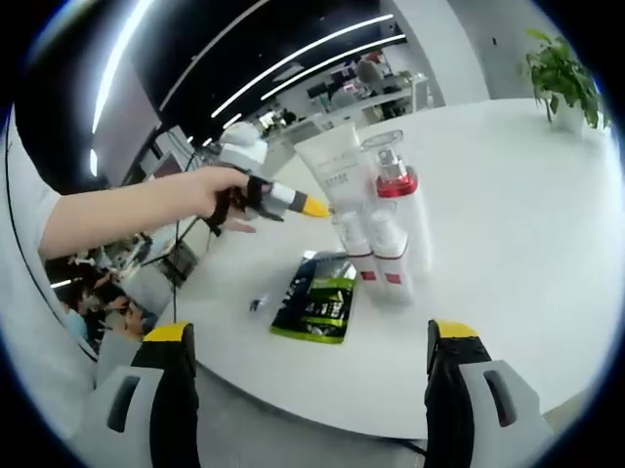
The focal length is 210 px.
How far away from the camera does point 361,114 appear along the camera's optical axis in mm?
2021

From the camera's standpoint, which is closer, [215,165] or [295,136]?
[215,165]

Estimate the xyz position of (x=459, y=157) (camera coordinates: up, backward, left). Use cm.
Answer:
(17.7, -35.7, -34.1)

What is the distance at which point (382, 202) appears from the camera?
0.550 feet

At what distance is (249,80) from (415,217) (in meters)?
5.141

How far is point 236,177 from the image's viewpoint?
257 mm

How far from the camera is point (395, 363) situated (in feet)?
0.526

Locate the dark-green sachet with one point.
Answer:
(316,297)

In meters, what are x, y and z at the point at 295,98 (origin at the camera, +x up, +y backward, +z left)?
(3.136, -4.021, 0.322)

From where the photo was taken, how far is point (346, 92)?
349.4cm

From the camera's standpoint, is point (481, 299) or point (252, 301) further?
point (252, 301)

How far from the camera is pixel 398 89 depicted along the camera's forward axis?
216.0 centimetres

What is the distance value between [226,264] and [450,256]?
0.501 m

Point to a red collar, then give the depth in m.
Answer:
[397, 183], 0.161 m

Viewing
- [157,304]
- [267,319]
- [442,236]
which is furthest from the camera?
[157,304]

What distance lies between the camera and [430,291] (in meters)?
0.199

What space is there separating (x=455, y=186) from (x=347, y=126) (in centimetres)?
26.8

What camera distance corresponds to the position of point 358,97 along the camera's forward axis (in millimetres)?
3437

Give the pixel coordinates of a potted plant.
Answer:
[560, 73]

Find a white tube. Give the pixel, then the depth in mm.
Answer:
(335,168), 184 mm
